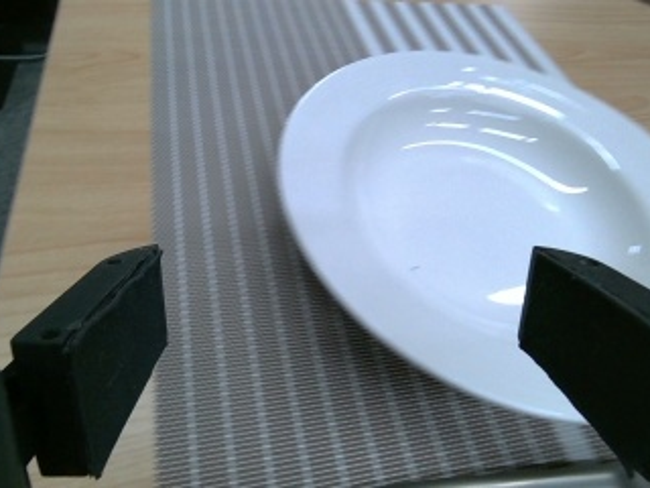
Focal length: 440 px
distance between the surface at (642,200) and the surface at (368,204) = 13.8 cm.
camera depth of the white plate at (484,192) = 24.3 cm.
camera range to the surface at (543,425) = 18.1 cm.
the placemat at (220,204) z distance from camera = 22.1 cm.
